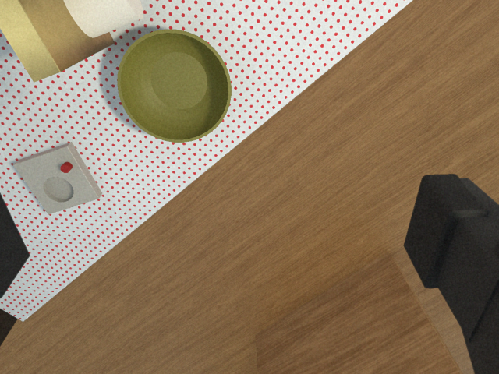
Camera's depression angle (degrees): 61
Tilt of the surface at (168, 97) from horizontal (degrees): 0
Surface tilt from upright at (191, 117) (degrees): 47
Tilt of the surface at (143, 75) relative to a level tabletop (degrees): 39
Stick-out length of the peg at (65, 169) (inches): 0.3
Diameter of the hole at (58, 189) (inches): 1.3
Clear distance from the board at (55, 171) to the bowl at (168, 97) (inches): 3.5
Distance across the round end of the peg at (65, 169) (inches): 0.4
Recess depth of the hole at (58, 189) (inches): 0.3
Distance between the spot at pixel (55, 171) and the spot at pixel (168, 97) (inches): 6.0
